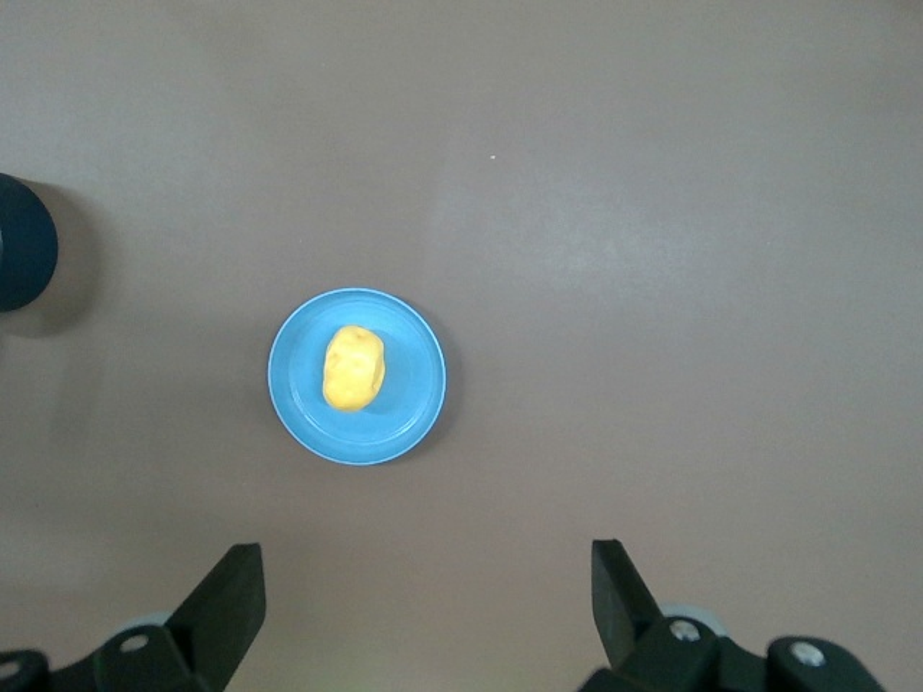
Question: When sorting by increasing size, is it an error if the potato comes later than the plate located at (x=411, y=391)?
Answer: Yes.

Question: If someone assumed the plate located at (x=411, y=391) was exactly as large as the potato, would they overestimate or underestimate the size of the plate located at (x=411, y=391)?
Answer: Underestimate.

